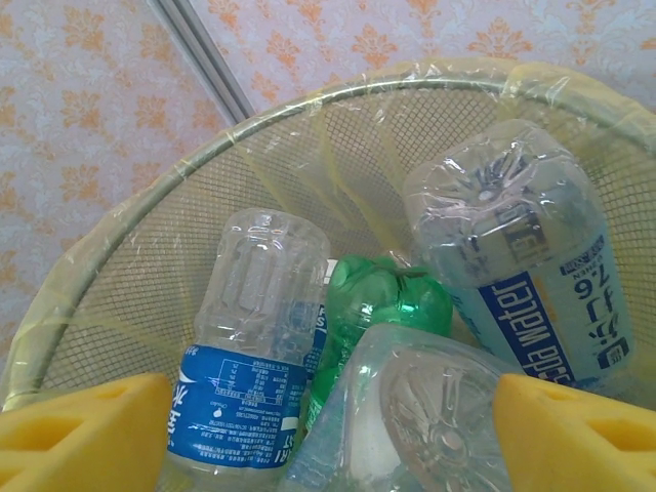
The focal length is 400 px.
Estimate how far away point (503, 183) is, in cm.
14.1
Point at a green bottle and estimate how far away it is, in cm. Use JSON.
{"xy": [384, 308], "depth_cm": 18.6}
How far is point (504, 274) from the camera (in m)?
0.134
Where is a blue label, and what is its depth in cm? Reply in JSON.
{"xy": [241, 410], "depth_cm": 17.2}
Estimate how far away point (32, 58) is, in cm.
45.3
